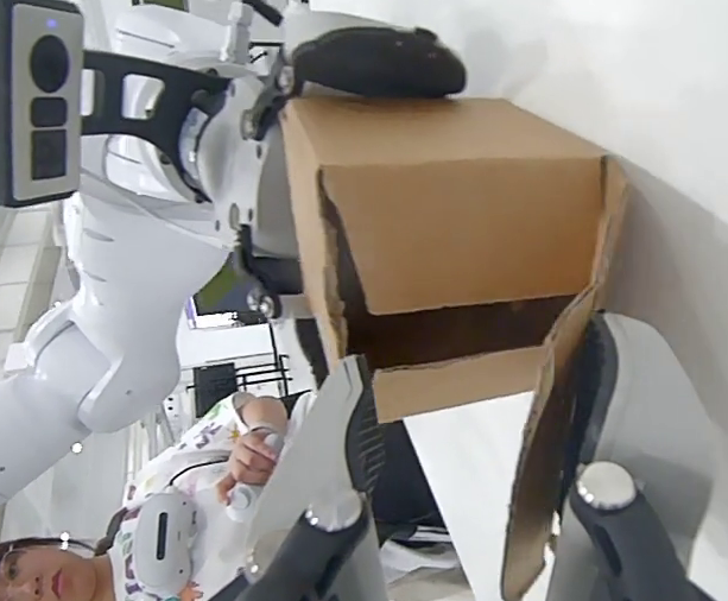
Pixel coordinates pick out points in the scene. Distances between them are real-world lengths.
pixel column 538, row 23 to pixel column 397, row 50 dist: 4.7 cm
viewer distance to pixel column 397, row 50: 18.9 cm
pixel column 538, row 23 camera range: 18.2 cm
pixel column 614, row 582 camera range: 6.8 cm
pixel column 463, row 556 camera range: 38.5 cm
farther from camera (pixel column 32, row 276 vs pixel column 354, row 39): pixel column 32, row 276
